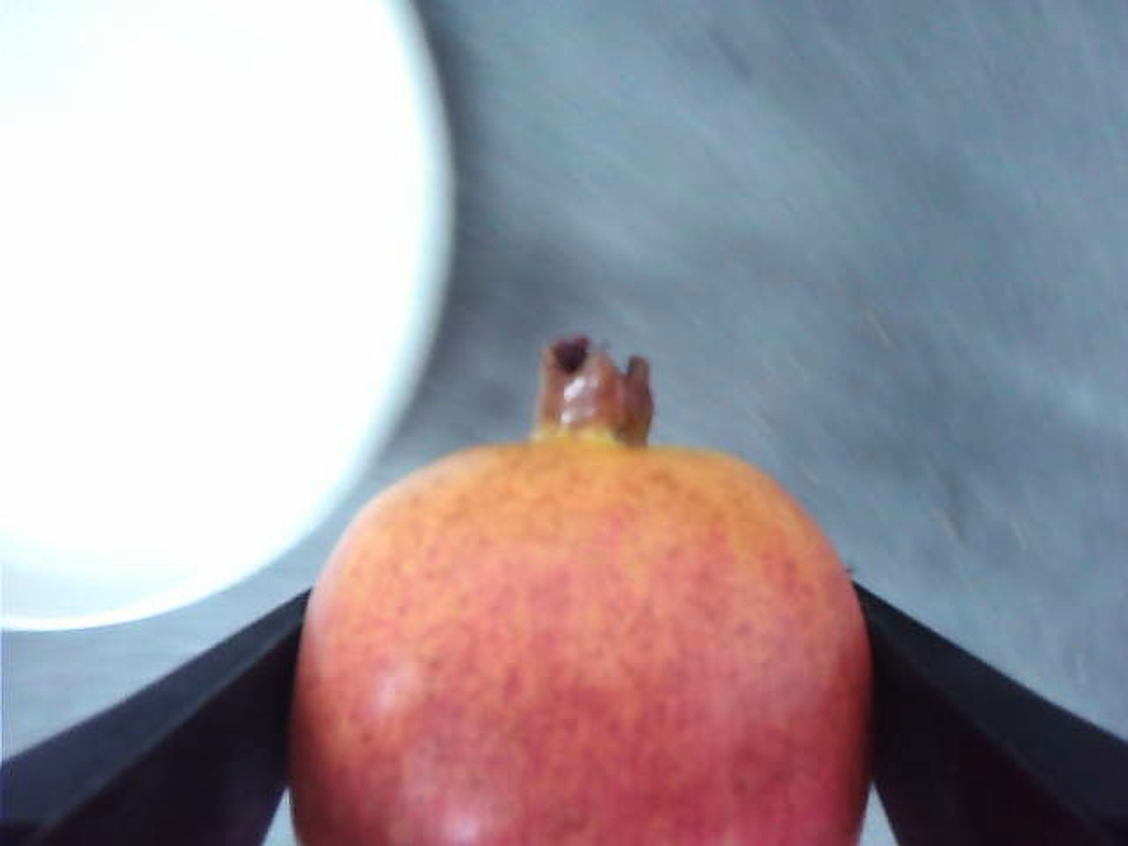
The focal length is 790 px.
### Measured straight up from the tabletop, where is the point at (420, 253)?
2 cm

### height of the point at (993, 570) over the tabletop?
0 cm

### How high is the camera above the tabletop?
19 cm

